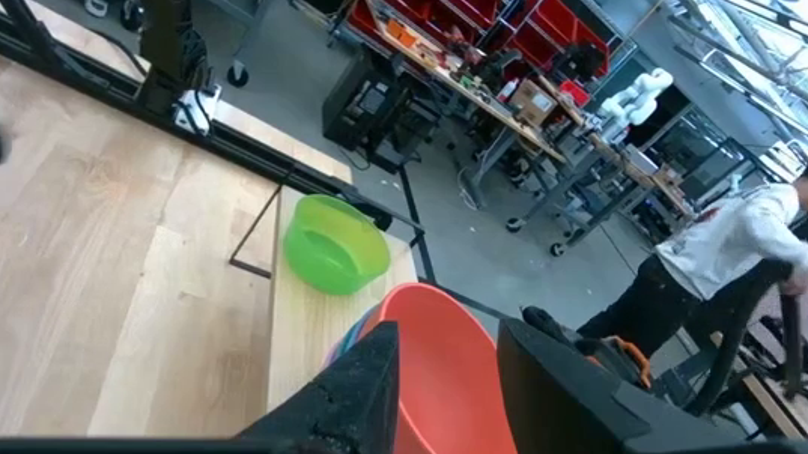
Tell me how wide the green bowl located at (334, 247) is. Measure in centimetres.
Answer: 10.6 centimetres
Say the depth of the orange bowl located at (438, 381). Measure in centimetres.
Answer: 36.4 centimetres
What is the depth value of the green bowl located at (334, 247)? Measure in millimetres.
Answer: 535 millimetres
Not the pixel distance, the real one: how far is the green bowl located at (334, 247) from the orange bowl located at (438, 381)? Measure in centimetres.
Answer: 22.2 centimetres
